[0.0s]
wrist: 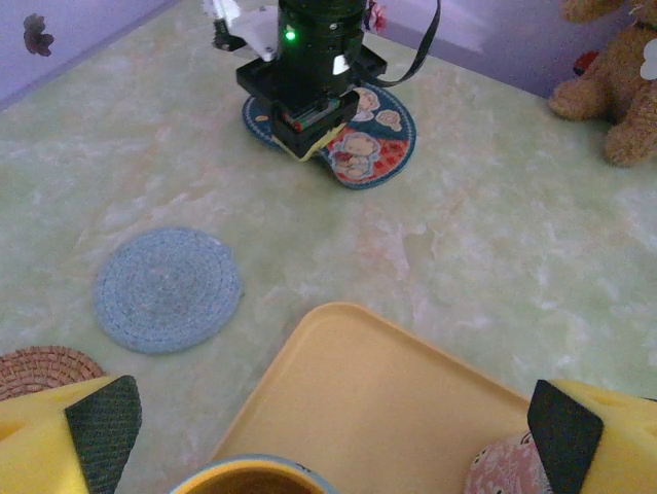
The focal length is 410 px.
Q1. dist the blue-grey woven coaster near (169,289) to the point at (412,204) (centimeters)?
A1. Around 22.3 cm

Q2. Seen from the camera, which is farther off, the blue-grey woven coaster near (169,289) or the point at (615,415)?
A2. The blue-grey woven coaster near (169,289)

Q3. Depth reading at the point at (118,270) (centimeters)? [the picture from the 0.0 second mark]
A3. Around 30.9 cm

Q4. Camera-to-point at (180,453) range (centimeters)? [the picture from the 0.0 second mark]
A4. Around 24.9 cm

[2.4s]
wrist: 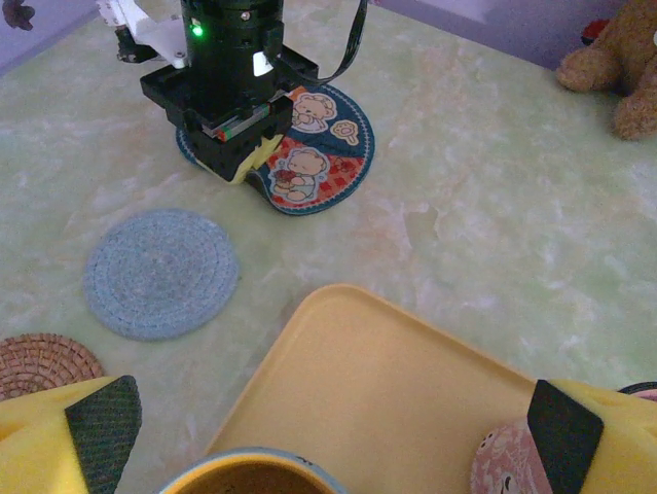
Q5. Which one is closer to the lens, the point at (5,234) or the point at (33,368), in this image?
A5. The point at (33,368)

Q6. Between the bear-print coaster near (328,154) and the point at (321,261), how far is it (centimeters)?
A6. Around 10.9 cm

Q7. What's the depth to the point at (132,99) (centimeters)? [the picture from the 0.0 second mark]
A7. Around 42.2 cm

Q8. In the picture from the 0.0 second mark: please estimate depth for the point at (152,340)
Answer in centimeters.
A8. Around 28.1 cm

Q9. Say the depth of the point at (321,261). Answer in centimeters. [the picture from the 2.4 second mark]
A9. Around 31.3 cm

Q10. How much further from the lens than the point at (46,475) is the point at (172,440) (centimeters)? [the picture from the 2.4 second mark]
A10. Around 17.5 cm

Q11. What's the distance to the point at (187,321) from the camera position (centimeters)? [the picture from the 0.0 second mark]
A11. Around 29.1 cm

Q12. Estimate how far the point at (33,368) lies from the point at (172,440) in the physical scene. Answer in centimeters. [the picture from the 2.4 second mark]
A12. Around 10.1 cm

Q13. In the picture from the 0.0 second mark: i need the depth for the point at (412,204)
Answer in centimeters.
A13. Around 37.5 cm

